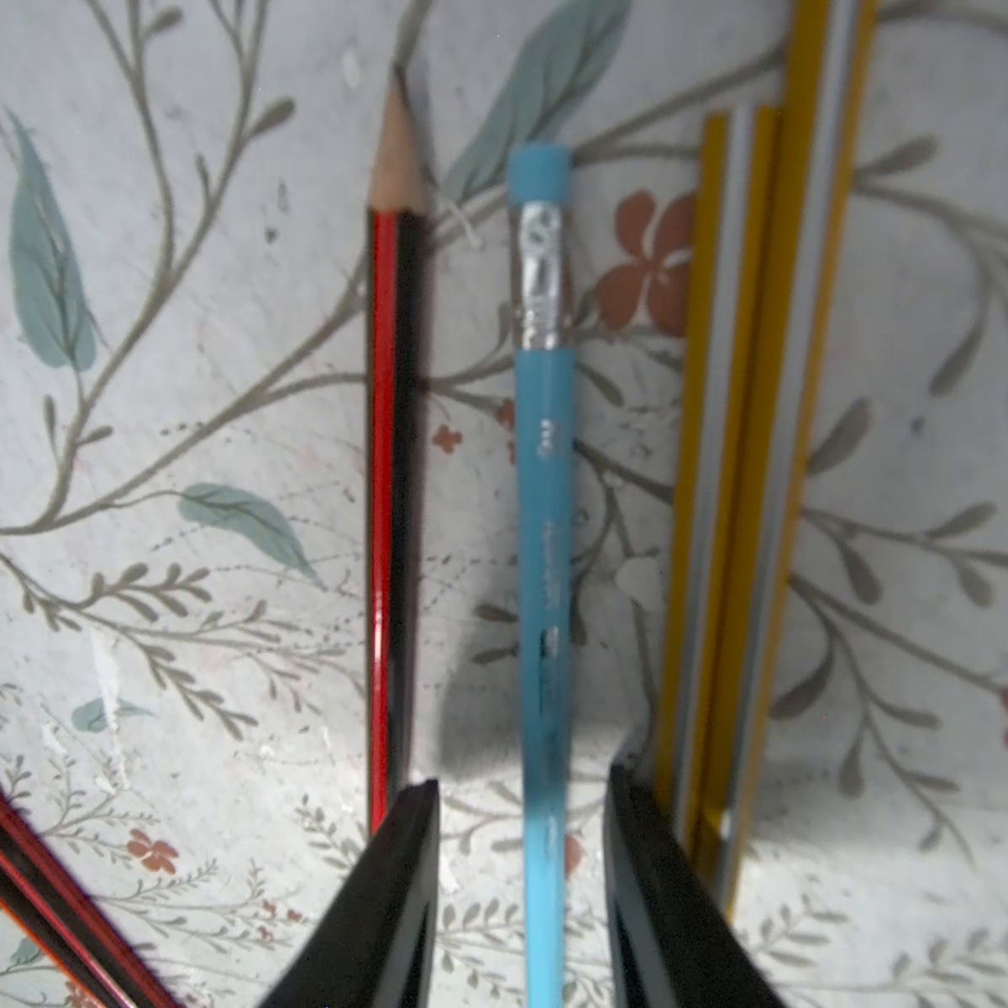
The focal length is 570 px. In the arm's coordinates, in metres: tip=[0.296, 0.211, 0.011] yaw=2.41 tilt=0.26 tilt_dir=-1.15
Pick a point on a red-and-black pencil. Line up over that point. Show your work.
Red-and-black pencil: pixel (397, 197)
Where the gripper would land: (531, 815)
Offset right in the picture ≈ -0.018 m
Offset up in the picture ≈ 0.087 m
Picture right, in the arm's axes = (cos(yaw), sin(yaw)) = (cos(2.41), sin(2.41)) = (-0.744, 0.668)
Picture up, in the arm's axes = (-sin(yaw), cos(yaw)) = (-0.668, -0.744)
Move = offset right × picture right + offset up × picture up = -0.018 × (-0.744, 0.668) + 0.087 × (-0.668, -0.744) = (-0.045, -0.077) m
New position = tip + move = (0.296, 0.211) + (-0.045, -0.077) = (0.251, 0.134) m
Distance to move = √((-0.045)² + (-0.077)²) = 0.089 m
Lined up before moving (within 0.02 m)? 0.089 ≥ 0.02, so no
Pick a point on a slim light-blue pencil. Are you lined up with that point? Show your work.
Slim light-blue pencil: pixel (538, 165)
Where the gripper would land: (531, 815)
Offset right in the picture ≈ 0.000 m
Offset up in the picture ≈ 0.090 m
Picture right, in the arm's axes = (cos(yaw), sin(yaw)) = (cos(2.41), sin(2.41)) = (-0.744, 0.668)
Picture up, in the arm's axes = (-sin(yaw), cos(yaw)) = (-0.668, -0.744)
Move = offset right × picture right + offset up × picture up = 0.000 × (-0.744, 0.668) + 0.090 × (-0.668, -0.744) = (-0.060, -0.067) m
New position = tip + move = (0.296, 0.211) + (-0.060, -0.067) = (0.236, 0.144) m
Distance to move = √((-0.060)² + (-0.067)²) = 0.090 m
Lined up (within 0.02 m)? 0.090 ≥ 0.02, so no
